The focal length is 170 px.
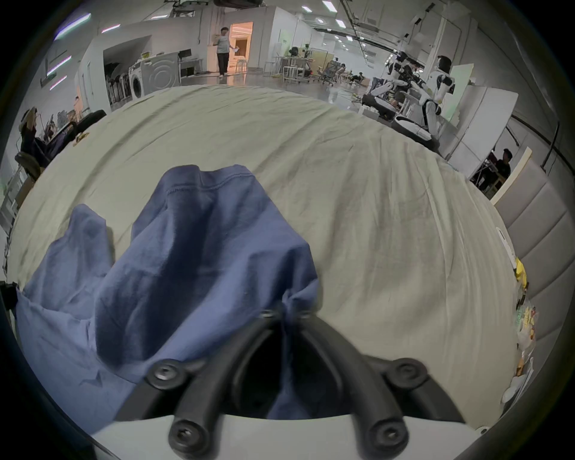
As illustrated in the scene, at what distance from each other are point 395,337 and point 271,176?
200 mm

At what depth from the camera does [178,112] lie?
28.5 cm

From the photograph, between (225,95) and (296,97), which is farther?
(296,97)

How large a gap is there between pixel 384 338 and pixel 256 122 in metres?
0.354

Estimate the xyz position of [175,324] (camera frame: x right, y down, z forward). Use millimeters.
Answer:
(-76, 64, 87)

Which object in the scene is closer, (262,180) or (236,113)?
(262,180)

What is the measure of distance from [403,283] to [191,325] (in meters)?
0.178

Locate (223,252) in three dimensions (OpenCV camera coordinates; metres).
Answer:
(-0.048, 0.016, 0.121)

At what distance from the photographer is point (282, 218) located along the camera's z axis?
0.451 ft

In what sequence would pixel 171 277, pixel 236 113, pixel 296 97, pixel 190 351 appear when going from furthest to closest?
pixel 296 97 → pixel 236 113 → pixel 171 277 → pixel 190 351

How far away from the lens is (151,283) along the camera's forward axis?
0.083 metres

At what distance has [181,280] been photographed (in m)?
0.100

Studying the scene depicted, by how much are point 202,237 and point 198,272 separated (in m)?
0.026

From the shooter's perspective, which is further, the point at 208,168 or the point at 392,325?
the point at 208,168

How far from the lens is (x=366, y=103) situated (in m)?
2.409

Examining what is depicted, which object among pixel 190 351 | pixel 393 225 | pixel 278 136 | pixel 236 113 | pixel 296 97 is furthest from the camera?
pixel 296 97

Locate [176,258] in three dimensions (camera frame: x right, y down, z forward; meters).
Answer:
(-0.076, 0.019, 0.099)

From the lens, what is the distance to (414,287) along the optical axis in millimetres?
131

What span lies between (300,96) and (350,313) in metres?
0.614

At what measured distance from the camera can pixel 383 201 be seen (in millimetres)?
191

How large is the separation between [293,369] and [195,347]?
0.059 metres

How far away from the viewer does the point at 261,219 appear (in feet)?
0.450

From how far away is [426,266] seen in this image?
14.7 cm
